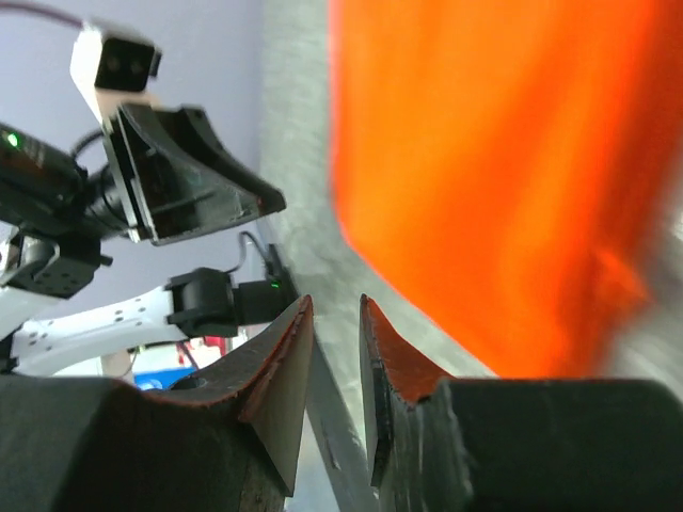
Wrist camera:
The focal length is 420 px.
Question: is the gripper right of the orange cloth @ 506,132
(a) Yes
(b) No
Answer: b

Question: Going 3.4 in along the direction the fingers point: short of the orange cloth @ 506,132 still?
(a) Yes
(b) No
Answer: b

